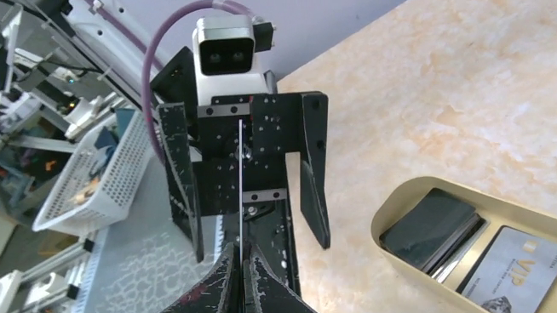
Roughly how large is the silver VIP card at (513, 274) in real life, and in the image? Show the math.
Physical size ≈ 8.2 cm
Edges: (491, 312), (537, 236)
Apparent size = sqrt((537 - 491)^2 + (312 - 236)^2) = 89 px
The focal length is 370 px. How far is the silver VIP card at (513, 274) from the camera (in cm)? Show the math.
Depth = focal length * physical size / apparent size = 370 * 8.2 / 89 = 34.1 cm
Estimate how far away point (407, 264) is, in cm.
35.6
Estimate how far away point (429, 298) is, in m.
0.37
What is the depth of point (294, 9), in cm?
74.6
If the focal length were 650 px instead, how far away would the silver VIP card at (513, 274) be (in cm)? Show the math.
Depth = focal length * physical size / apparent size = 650 * 8.2 / 89 = 59.9 cm
